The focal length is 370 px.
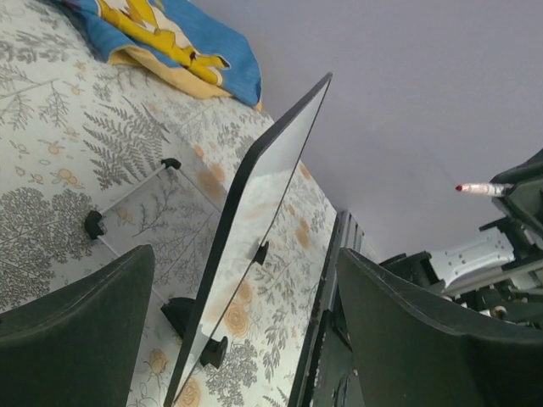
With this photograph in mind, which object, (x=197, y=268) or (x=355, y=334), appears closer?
(x=355, y=334)

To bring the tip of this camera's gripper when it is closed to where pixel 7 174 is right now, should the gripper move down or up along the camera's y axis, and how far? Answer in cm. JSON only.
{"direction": "up", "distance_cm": 4.2}

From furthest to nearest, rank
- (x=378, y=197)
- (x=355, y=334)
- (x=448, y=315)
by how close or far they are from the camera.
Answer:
1. (x=378, y=197)
2. (x=355, y=334)
3. (x=448, y=315)

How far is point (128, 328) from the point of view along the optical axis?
0.113 metres

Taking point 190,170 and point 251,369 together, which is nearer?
point 251,369

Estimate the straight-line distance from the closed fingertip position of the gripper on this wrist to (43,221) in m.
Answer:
0.201

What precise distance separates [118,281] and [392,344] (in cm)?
7.8

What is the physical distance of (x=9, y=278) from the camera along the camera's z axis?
229 millimetres

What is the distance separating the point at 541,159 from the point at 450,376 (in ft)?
1.073

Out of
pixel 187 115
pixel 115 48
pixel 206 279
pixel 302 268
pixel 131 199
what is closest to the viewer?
pixel 206 279

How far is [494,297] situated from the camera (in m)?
1.417

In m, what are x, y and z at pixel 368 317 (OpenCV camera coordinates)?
(0.029, 0.035, 0.111)

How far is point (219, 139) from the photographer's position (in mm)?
557

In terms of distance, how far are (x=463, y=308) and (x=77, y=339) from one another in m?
0.090

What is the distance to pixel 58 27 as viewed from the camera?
383 millimetres

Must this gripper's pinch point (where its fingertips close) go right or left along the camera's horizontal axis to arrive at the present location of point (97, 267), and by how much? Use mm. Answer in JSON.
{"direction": "left", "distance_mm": 130}

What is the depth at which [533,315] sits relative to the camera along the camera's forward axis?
56.03 inches

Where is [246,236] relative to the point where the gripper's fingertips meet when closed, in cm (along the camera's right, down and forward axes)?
(-0.7, 0.2, 9.4)

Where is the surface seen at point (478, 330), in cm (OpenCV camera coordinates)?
(3.8, 2.3, 6.8)

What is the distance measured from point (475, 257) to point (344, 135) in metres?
0.382

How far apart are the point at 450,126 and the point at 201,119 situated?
53.0 cm

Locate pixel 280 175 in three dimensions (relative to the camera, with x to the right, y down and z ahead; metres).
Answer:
(0.006, -0.022, 0.287)

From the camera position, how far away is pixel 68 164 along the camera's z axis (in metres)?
0.310

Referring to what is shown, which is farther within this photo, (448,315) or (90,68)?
(90,68)

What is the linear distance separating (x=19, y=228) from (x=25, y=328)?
0.746ft

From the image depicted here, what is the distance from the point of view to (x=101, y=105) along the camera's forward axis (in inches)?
14.93

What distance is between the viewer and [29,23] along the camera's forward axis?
1.159ft
